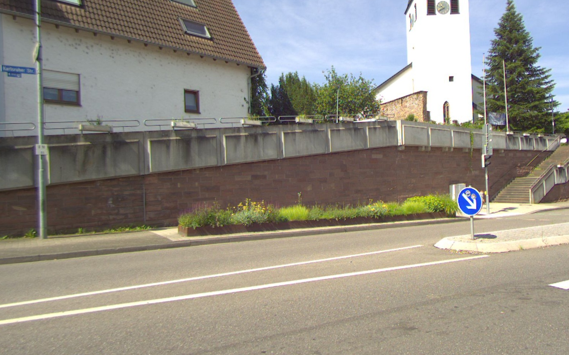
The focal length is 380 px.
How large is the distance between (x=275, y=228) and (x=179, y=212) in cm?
325

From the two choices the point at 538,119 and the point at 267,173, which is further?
the point at 538,119

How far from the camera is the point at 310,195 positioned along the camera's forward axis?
15840mm

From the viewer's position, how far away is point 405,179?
65.3ft

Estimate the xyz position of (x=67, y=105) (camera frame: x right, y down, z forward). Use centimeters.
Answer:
(-784, -252, 1445)

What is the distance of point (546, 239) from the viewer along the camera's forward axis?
8.14m

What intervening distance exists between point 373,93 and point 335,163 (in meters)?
34.2

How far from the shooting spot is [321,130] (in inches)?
631

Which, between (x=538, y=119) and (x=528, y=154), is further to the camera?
(x=538, y=119)

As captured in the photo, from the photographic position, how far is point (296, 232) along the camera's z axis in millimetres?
11233

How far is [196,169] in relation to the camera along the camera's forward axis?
12.8 m

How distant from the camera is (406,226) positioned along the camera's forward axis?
40.7 feet

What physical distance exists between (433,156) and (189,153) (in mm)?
15086

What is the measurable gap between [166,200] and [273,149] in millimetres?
4307

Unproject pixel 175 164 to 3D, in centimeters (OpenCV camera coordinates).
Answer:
(-339, -40, 1222)

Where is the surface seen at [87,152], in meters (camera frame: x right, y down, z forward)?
(-5.34, -0.66, 10.78)

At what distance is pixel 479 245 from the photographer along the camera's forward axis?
7.58m

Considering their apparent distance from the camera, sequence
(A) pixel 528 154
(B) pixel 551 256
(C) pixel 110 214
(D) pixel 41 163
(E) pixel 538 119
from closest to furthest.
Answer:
(B) pixel 551 256 → (D) pixel 41 163 → (C) pixel 110 214 → (A) pixel 528 154 → (E) pixel 538 119

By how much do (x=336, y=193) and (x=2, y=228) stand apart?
11.5 m

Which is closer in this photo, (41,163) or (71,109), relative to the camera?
(41,163)

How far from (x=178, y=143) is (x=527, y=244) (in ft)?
32.8

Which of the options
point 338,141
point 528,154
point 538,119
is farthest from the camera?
point 538,119

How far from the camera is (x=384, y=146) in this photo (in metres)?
18.9
